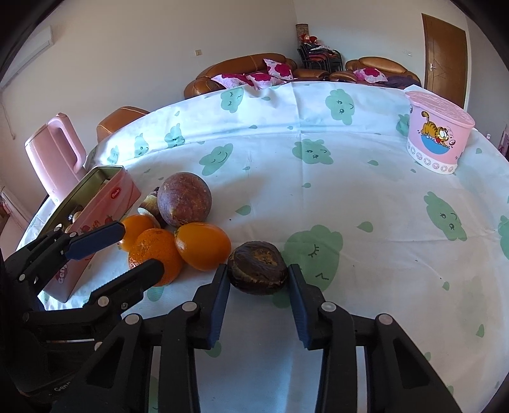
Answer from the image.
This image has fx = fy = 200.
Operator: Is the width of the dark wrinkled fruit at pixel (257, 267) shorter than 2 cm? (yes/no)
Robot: no
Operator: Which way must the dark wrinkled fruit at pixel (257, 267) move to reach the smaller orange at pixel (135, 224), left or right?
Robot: left
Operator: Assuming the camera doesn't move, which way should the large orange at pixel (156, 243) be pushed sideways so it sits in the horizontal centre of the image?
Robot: right
